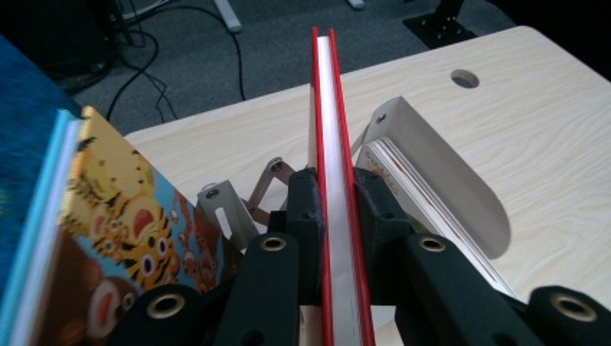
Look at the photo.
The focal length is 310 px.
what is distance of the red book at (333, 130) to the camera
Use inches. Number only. 4.8
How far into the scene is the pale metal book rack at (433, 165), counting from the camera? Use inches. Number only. 9.7
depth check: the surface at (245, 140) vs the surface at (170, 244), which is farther surface at (245, 140)
